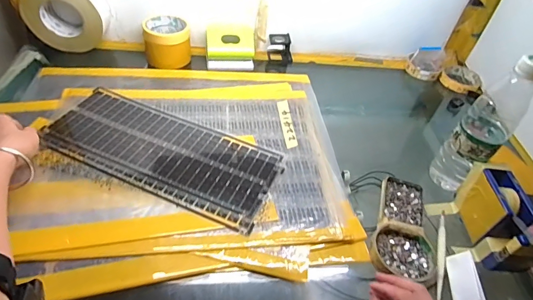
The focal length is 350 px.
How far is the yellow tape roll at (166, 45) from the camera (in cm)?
71.6
